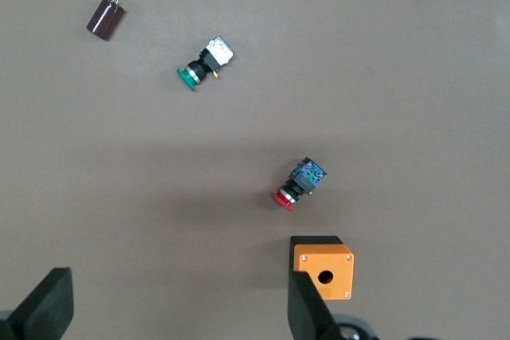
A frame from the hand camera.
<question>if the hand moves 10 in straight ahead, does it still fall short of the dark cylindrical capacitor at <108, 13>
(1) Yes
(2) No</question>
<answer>(1)</answer>
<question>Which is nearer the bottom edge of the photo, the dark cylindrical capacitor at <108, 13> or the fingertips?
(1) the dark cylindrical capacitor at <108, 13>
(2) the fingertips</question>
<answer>(2)</answer>
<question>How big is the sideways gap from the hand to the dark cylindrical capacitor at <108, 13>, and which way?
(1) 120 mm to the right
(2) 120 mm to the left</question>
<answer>(2)</answer>
